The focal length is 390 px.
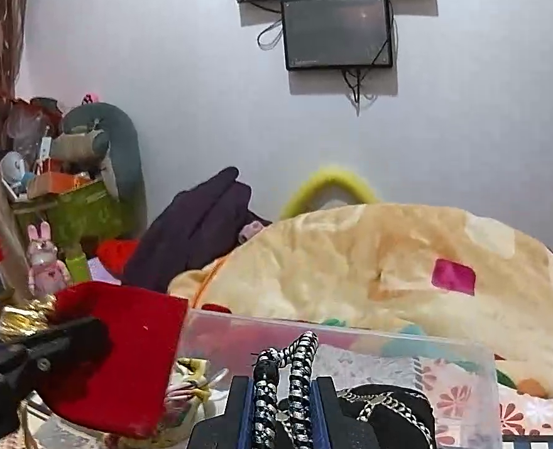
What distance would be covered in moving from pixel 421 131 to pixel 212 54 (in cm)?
89.7

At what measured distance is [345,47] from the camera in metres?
1.30

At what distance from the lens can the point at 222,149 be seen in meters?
1.67

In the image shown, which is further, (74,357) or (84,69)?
(84,69)

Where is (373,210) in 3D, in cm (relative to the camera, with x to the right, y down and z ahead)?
(20.4, -3.4, 80.7)

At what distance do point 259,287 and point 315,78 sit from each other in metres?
1.03

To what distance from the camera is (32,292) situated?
3.334 ft

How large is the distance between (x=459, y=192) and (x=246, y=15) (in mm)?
1102

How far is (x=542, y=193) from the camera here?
4.254ft

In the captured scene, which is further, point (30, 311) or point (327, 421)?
point (30, 311)

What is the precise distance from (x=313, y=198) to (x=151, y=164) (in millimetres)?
791

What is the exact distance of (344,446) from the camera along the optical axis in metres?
0.08

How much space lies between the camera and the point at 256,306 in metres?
0.67

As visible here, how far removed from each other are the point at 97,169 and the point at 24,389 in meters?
1.76

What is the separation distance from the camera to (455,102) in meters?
1.31

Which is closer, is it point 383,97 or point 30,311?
point 30,311

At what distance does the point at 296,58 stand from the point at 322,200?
0.58 metres

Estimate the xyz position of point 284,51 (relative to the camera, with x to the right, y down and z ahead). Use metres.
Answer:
(0.032, -0.670, 1.394)

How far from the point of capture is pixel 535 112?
1210 millimetres

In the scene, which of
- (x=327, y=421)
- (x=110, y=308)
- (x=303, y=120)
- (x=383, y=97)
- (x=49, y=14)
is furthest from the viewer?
(x=49, y=14)

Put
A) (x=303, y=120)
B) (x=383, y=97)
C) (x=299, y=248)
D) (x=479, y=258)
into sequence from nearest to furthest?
(x=479, y=258)
(x=299, y=248)
(x=383, y=97)
(x=303, y=120)

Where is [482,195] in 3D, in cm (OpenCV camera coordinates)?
(81.0, -14.4, 139.2)

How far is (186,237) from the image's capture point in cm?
88.8
